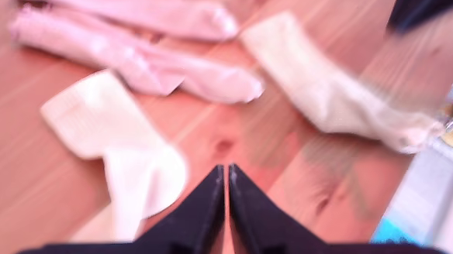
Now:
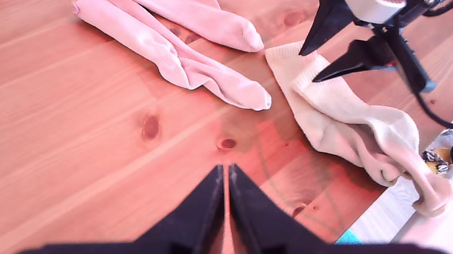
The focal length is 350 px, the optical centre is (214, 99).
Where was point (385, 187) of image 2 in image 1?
[413, 154]
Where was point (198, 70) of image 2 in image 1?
[169, 71]
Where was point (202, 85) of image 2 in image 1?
[178, 87]
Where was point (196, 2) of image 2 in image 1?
out of view
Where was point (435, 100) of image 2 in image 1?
[439, 49]
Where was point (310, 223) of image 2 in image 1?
[338, 216]
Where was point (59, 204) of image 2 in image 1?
out of view
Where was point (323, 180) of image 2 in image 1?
[341, 165]
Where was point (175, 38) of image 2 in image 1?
[137, 41]
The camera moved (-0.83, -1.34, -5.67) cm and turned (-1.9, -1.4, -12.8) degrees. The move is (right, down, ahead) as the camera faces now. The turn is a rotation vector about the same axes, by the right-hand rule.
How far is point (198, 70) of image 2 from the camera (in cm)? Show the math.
Match in image 1: (169, 71)
Lens distortion: small
With the camera's turn undone = (169, 71) rotated by (1.9, 1.4, 12.8) degrees = (186, 51)
Disparity in y = 51 - 70 = -19 px
Pixels from centre = 51 - 99 = -48 px
Depth = (focal length * move down - pixels from centre * move ahead) / disparity = (350 * (-1.34) - (-48) * (-5.67)) / (-19) = (-469 - 272.16) / (-19) = -741.16 / (-19) = 39.0 cm
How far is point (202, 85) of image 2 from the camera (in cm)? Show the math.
Match in image 1: (178, 87)
Lens distortion: small
With the camera's turn undone = (178, 87) rotated by (1.9, 1.4, 12.8) degrees = (191, 69)
Disparity in y = 69 - 85 = -16 px
Pixels from centre = 69 - 99 = -30 px
Depth = (focal length * move down - pixels from centre * move ahead) / disparity = (350 * (-1.34) - (-30) * (-5.67)) / (-16) = (-469 - 170.1) / (-16) = -639.1 / (-16) = 39.9 cm
